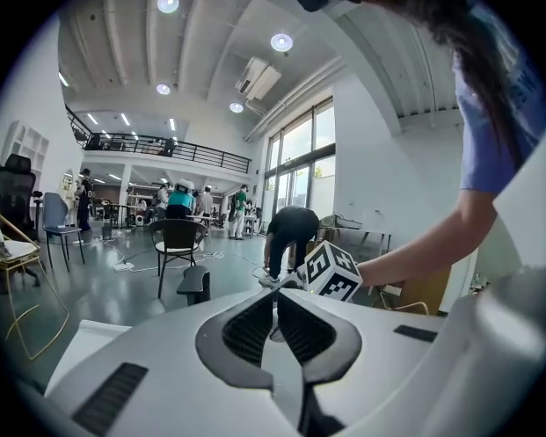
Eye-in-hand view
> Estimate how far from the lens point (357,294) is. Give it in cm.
About 131.0 centimeters
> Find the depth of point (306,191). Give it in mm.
About 3589 millimeters
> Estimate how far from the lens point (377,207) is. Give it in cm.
About 182.8 centimeters
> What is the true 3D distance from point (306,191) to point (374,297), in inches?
About 115.6 inches
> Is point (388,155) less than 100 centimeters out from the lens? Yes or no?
No
